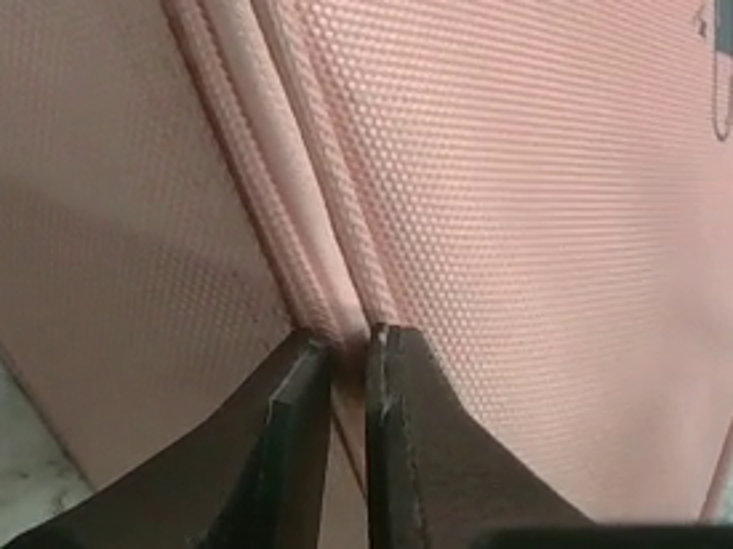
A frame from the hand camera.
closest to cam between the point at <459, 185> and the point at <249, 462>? point at <249, 462>
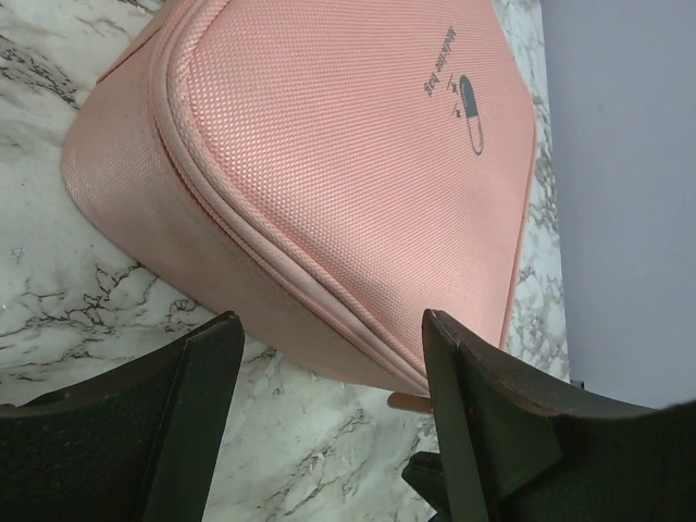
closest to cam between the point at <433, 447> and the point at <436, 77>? point at <436, 77>
